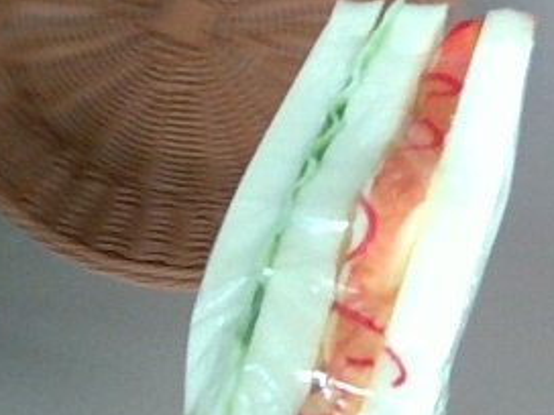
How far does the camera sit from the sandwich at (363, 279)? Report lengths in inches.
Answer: It's 5 inches away.
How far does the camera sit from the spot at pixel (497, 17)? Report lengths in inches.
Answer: It's 7 inches away.
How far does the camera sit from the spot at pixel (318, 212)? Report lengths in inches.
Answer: It's 6 inches away.
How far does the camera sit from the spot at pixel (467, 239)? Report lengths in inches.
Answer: It's 6 inches away.
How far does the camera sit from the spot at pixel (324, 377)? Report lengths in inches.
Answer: It's 5 inches away.
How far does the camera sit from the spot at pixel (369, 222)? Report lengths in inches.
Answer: It's 6 inches away.
